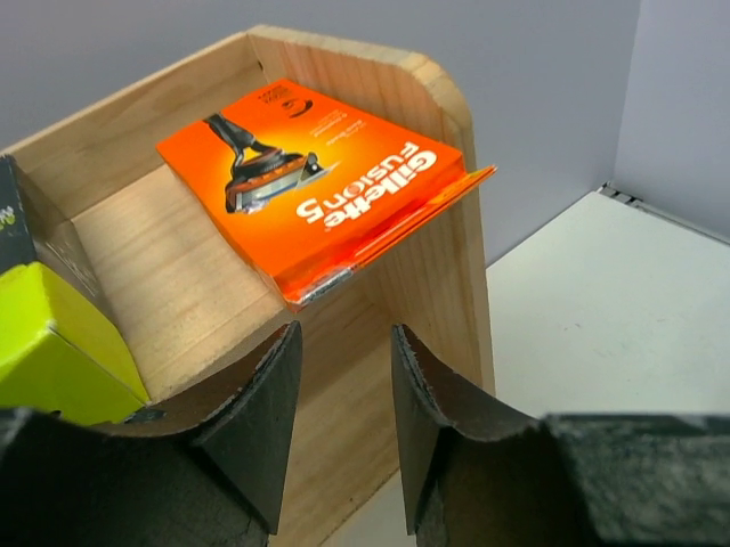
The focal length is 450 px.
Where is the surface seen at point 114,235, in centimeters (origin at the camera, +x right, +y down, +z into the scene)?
(-14.8, -2.6, 26.7)

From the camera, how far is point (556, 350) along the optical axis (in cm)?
61.6

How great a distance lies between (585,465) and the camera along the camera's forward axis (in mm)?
31

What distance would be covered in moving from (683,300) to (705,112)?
27.4cm

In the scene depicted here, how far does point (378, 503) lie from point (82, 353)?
262 millimetres

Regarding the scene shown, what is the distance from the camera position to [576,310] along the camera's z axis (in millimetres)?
650

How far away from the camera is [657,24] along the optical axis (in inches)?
24.57

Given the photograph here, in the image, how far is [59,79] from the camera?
1.091 feet

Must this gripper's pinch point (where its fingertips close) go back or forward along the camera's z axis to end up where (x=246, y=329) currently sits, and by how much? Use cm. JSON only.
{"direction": "forward", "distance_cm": 4.0}

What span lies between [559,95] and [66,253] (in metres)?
0.648

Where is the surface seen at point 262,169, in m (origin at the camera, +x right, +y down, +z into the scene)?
(-0.051, -0.056, 0.231)

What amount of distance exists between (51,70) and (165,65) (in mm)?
80

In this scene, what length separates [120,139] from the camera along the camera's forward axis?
293mm

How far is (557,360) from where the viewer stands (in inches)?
23.80

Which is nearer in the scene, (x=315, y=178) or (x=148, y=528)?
(x=148, y=528)

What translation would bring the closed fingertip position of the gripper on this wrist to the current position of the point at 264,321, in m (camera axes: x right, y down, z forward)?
(-0.037, 0.001, 0.041)

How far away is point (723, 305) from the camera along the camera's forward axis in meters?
0.598

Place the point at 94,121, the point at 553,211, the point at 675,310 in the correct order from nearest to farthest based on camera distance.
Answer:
1. the point at 94,121
2. the point at 675,310
3. the point at 553,211

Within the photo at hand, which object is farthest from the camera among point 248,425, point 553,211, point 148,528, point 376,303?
point 553,211

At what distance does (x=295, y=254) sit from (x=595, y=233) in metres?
0.704

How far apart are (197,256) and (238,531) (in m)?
0.175

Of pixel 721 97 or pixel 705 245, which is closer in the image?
pixel 721 97

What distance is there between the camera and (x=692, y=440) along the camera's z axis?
0.106 ft

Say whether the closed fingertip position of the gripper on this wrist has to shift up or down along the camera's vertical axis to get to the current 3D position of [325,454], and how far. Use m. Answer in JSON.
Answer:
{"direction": "down", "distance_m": 0.128}

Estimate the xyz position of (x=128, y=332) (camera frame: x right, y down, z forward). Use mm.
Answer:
(-108, 25, 205)

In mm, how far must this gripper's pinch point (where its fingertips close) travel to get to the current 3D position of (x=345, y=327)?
312
